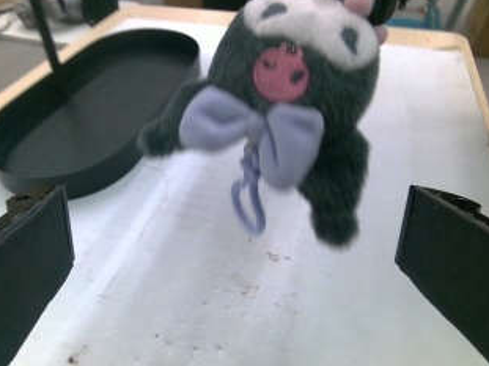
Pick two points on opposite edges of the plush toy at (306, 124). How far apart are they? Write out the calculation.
Actual size ≈ 6.8 cm
Edge pixels: (215, 57), (367, 168)
Size in pixels = √((367 - 215)² + (168 - 57)²) = 188 px
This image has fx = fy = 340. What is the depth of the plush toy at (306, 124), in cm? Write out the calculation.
Depth = focal length × actual size / size in pixels = 340 × 6.8 / 188 = 12.3 cm
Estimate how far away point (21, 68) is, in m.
1.876
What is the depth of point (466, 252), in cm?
7.0
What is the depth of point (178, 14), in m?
0.598
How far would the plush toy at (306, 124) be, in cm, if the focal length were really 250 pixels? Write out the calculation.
Depth = focal length × actual size / size in pixels = 250 × 6.8 / 188 = 9.0 cm
